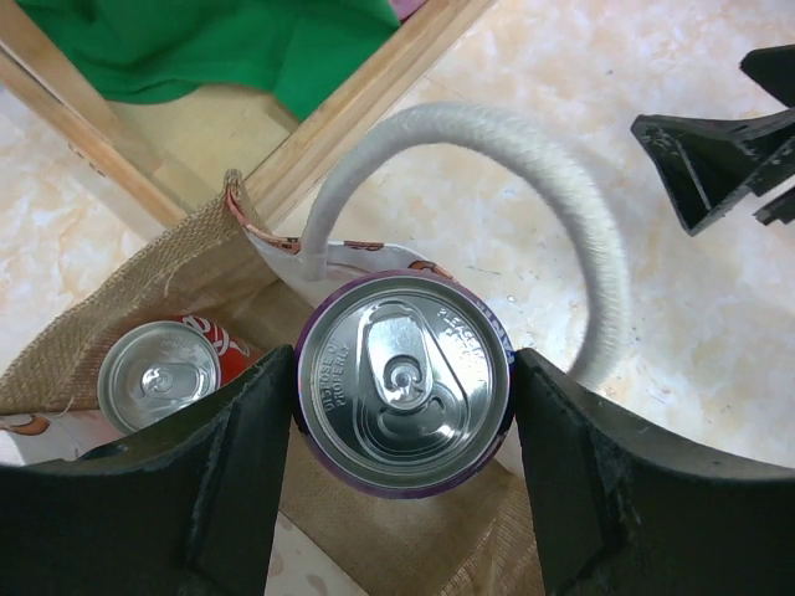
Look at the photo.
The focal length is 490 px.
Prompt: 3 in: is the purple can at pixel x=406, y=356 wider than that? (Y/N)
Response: N

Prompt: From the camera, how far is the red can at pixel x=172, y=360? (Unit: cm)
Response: 21.6 cm

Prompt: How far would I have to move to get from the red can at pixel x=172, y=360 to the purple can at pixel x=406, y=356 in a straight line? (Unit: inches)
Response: 5.4 in

